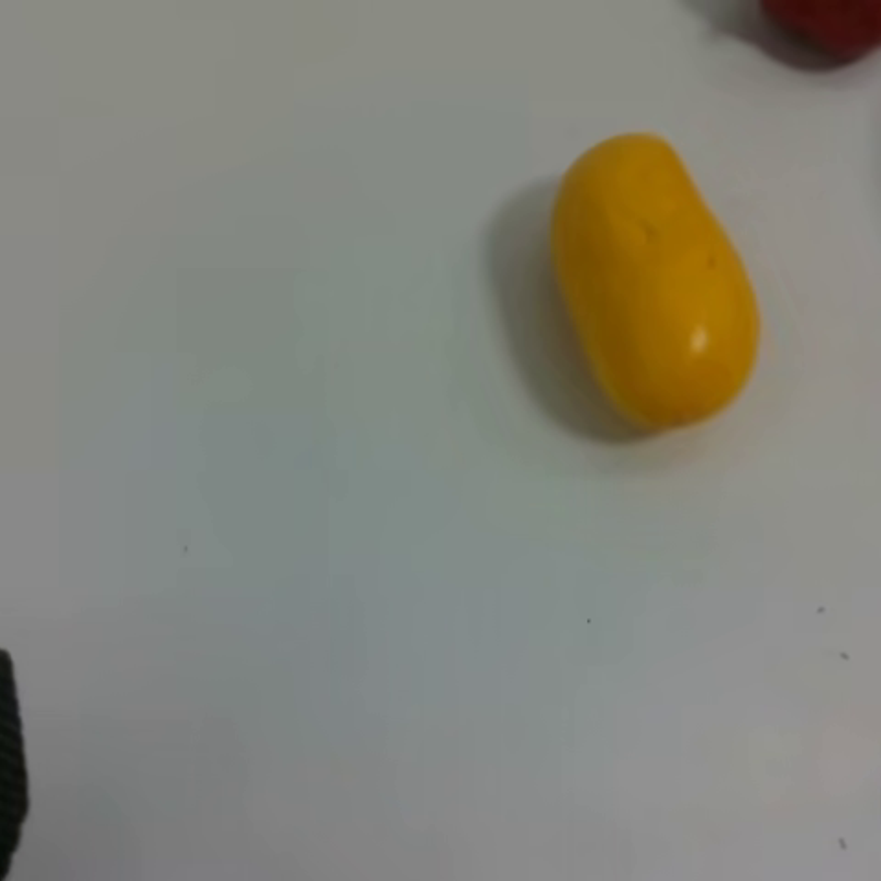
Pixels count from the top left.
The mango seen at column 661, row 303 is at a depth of three hundred fifty-seven millimetres.
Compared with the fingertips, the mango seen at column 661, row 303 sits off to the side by seventy-five millimetres to the right.
